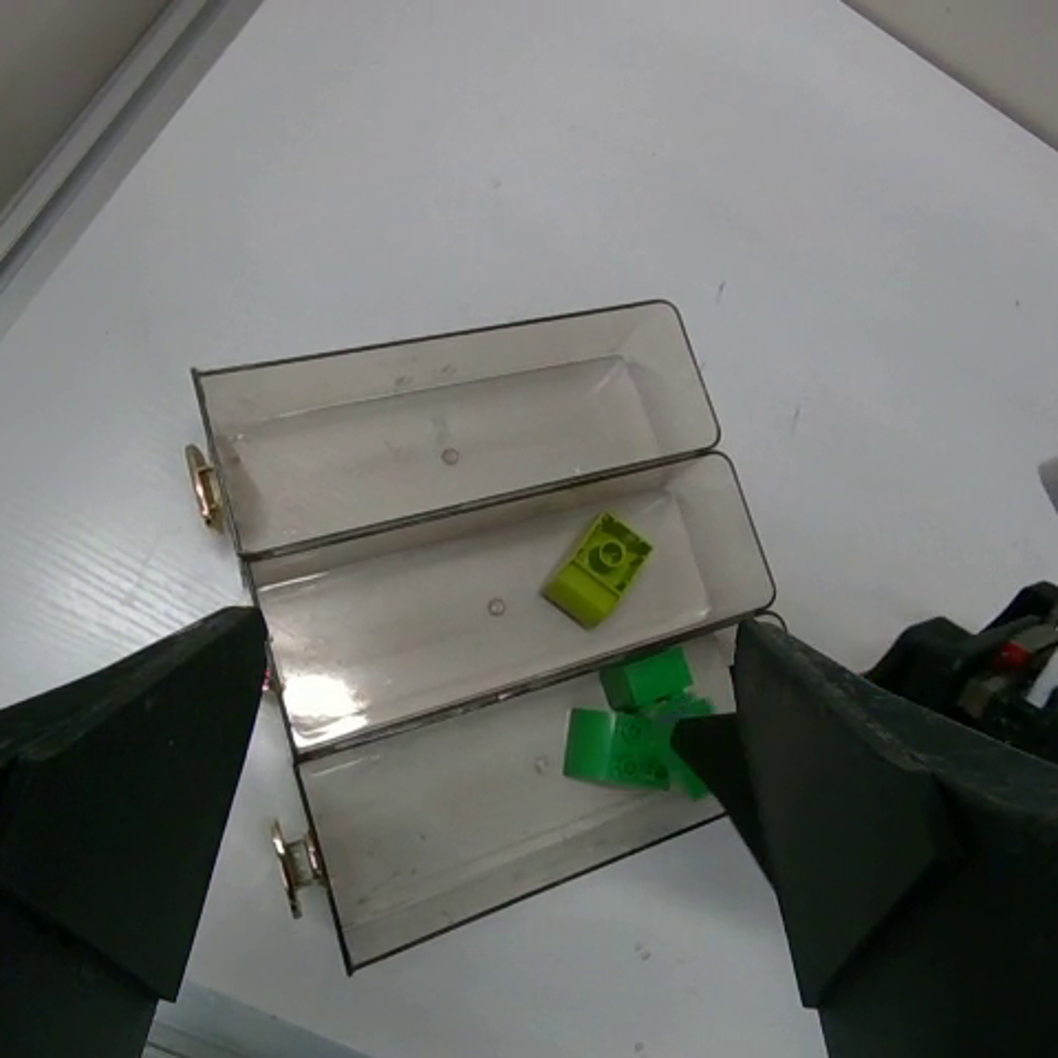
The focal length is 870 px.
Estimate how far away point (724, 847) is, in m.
0.428
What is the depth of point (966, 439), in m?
0.536
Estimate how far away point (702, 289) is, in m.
0.504
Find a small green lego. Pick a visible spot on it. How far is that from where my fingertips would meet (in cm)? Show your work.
Where the fingertips would meet: pixel (493, 634), depth ~ 14.9 cm
Small green lego: pixel (600, 571), depth ~ 42.3 cm
Forward = object depth - fingertip depth = 42.3 - 14.9 = 27.4 cm
Right of the fingertips ~ 4.1 cm
Down from the fingertips ~ 0.0 cm
Straight-line distance = sqrt(forward**2 + right**2 + down**2) = sqrt(27.4**2 + 4.1**2 + 0.0**2) = 27.7 cm
